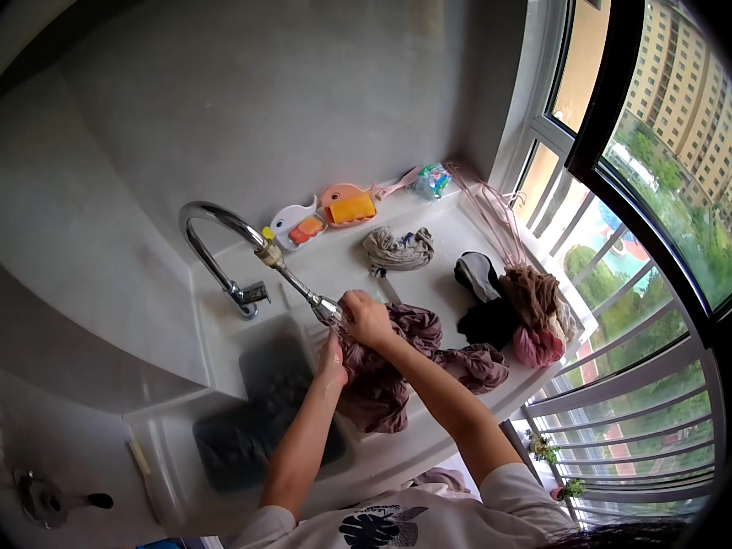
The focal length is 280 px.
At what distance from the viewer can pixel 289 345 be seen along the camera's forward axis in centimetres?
67.4

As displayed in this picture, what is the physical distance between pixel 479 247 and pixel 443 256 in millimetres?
115

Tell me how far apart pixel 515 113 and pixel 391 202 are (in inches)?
17.40

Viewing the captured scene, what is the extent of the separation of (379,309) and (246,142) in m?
0.47

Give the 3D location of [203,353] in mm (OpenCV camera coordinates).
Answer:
(-361, 181, 540)

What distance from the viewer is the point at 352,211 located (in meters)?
0.69

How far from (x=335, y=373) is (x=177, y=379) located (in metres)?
0.46

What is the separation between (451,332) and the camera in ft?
2.00

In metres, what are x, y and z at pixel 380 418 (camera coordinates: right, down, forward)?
(0.033, 0.282, 0.505)

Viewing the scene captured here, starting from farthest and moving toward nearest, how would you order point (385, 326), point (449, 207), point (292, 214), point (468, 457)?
point (449, 207) → point (292, 214) → point (385, 326) → point (468, 457)

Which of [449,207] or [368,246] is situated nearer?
[368,246]

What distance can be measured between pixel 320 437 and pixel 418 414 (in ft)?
0.69

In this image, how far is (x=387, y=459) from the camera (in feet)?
1.51

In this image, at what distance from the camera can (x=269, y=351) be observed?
666mm

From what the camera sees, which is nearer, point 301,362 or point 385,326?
point 385,326

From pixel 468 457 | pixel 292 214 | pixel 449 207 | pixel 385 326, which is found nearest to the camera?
pixel 468 457

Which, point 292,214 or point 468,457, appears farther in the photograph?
point 292,214

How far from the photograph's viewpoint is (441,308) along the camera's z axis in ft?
2.10

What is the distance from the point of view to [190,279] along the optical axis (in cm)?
62.6

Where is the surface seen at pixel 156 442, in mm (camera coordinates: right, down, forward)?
(-506, 426, 458)

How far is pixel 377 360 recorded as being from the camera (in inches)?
20.58

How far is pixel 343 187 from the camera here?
693 millimetres

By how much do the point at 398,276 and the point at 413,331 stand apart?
144 millimetres
